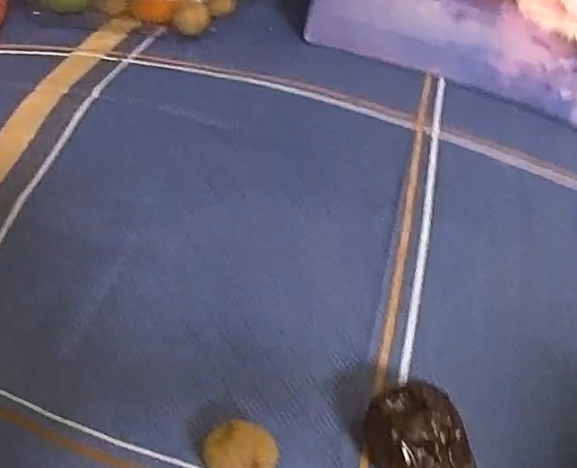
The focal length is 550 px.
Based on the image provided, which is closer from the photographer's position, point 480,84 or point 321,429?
point 321,429

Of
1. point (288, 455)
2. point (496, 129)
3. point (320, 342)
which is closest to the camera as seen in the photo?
point (288, 455)

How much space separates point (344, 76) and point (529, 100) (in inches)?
5.32

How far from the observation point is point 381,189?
11.40 inches

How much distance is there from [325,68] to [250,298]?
18.8 centimetres

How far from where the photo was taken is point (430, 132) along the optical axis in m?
0.33

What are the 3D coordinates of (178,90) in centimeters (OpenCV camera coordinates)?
(-6.9, -8.9, 32.7)

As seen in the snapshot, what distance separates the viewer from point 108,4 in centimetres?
37.5

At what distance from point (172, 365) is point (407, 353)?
0.10 m

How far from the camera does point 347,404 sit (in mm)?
214

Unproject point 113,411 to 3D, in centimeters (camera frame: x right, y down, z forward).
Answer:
(-7.2, 6.6, 20.3)

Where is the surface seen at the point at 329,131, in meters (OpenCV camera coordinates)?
(0.022, -0.060, 0.315)

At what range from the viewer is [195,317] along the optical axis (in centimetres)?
23.2

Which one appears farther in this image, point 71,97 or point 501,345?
point 71,97

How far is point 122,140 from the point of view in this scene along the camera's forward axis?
11.64 inches

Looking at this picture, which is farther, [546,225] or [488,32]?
[488,32]

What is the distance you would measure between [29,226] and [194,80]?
0.453 feet

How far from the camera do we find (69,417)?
0.20 meters

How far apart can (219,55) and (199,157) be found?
0.337 ft

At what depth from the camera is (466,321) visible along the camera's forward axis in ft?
0.80

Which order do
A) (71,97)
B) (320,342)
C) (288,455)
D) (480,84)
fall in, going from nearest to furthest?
(288,455), (320,342), (71,97), (480,84)

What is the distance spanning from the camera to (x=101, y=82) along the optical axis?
328 millimetres

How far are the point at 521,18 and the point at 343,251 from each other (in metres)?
0.22
